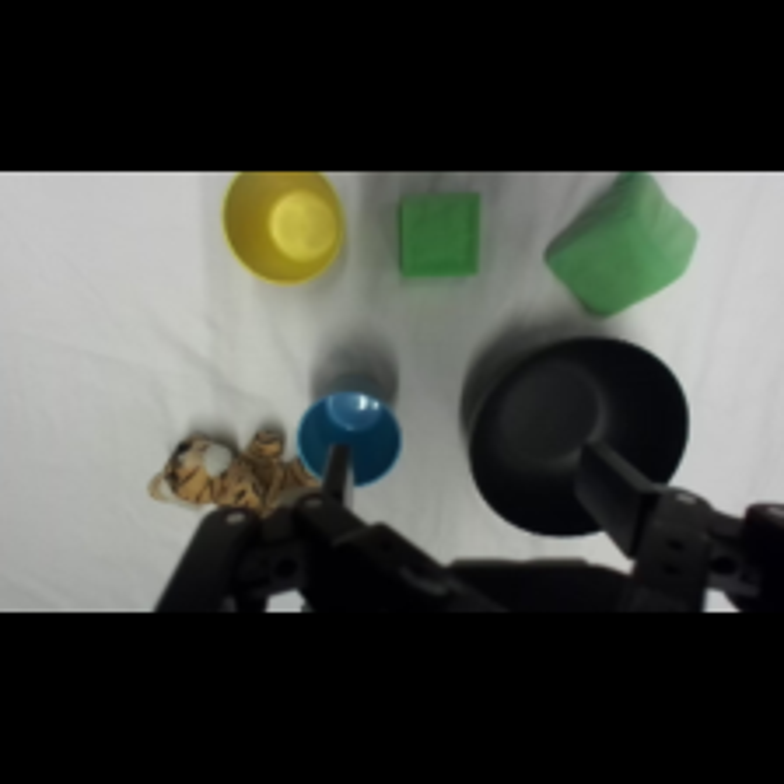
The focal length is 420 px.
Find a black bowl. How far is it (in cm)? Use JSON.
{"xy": [530, 435], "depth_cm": 40.5}
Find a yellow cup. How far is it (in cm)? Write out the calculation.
Pixel: (285, 225)
Edge pixels: (225, 229), (341, 229)
Size in the image = 341 - 225 = 116 px
Real size ≈ 9.2 cm
Distance from the camera = focal length * real size / size in the image = 420 * 9.2 / 116 = 33.3 cm
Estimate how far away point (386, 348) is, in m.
0.379
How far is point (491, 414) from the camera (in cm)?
39.0
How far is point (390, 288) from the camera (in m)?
0.364
